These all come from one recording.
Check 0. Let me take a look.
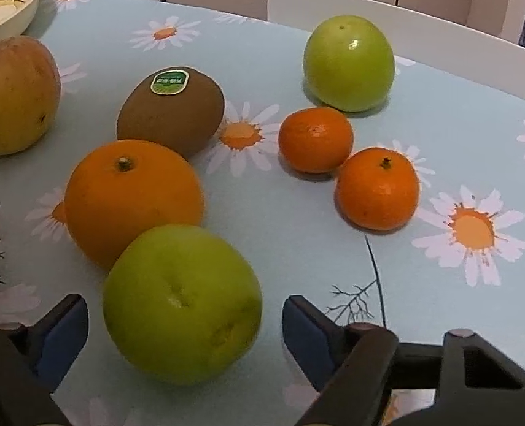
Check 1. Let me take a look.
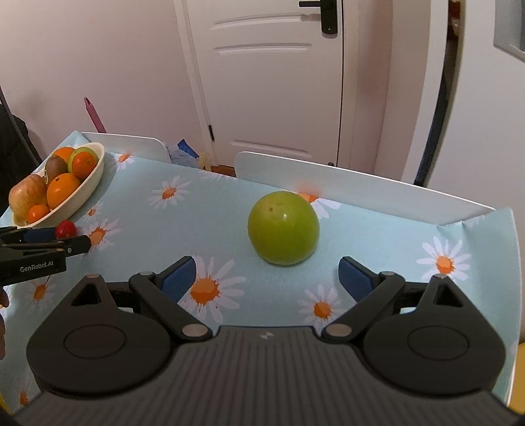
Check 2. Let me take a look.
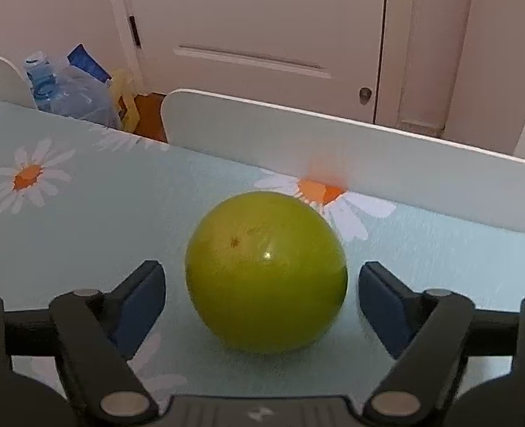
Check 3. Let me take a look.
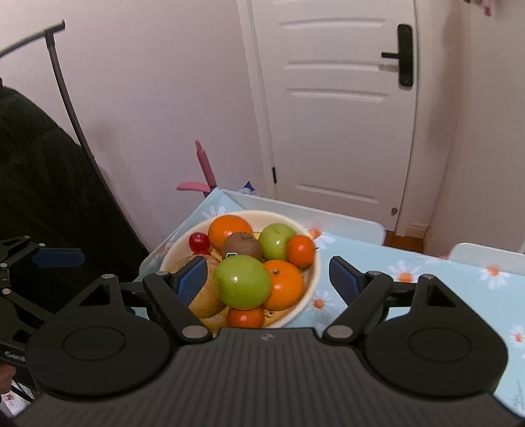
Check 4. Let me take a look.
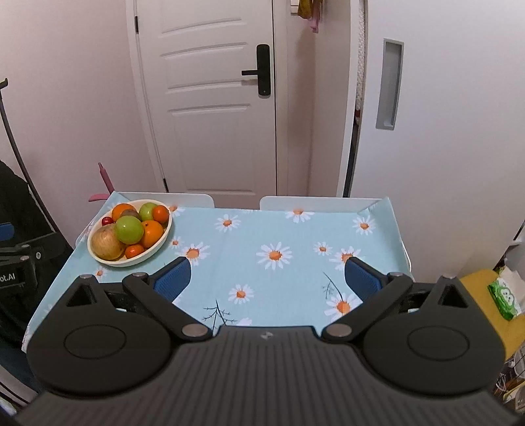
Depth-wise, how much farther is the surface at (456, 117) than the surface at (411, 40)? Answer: approximately 77 mm
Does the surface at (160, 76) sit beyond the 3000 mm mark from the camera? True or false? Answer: false
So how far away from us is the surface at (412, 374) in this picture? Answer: approximately 36 mm
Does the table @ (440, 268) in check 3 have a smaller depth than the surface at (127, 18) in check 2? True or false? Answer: true
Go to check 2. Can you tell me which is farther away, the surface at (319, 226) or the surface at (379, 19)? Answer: the surface at (379, 19)
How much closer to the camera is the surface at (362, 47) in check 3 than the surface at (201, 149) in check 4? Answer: 618 mm
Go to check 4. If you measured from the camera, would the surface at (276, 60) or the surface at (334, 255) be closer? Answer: the surface at (334, 255)
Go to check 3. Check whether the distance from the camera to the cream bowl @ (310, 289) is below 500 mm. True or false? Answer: true
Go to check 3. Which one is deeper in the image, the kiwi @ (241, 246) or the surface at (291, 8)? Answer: the surface at (291, 8)
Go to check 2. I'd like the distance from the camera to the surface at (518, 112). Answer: approximately 250 mm
